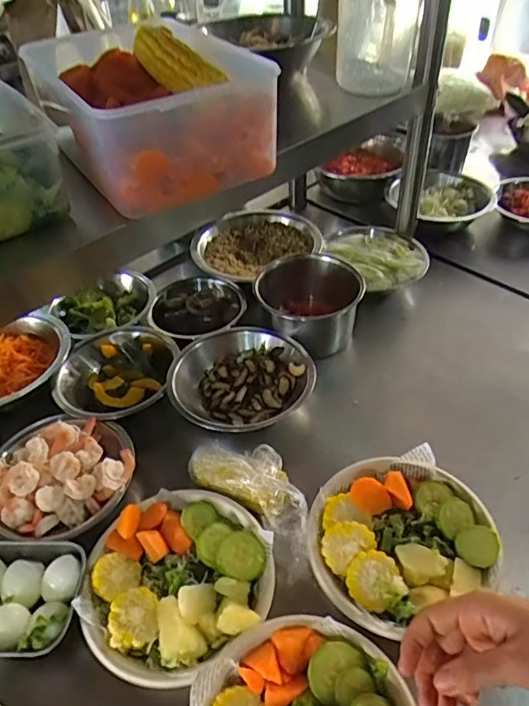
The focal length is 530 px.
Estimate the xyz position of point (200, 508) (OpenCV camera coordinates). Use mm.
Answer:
(-68, 165, 561)

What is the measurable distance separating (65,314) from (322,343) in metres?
0.400

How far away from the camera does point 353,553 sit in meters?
0.509

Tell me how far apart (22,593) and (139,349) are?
1.051 feet

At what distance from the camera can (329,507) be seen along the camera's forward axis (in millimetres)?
539

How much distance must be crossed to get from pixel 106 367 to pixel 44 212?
278 mm

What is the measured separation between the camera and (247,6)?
1.783 m

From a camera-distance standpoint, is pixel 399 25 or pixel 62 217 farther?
pixel 399 25

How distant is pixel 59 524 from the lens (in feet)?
1.914

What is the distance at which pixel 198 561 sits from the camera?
53.6 centimetres

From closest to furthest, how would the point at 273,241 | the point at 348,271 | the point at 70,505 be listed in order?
the point at 70,505 → the point at 348,271 → the point at 273,241

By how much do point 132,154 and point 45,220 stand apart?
0.107 meters

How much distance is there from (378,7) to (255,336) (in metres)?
0.413

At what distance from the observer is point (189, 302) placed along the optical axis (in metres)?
0.781

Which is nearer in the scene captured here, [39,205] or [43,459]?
[39,205]

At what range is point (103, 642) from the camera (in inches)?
18.70

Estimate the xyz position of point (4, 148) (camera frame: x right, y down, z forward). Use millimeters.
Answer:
(-233, -183, 473)

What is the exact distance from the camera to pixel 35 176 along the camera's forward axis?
1.656 feet

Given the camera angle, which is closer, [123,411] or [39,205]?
[39,205]

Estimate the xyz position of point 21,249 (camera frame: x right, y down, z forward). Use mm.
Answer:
(-234, -100, 509)

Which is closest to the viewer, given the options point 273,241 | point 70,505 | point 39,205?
point 39,205

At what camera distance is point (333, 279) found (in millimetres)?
776

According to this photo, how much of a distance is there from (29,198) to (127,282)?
0.352 metres
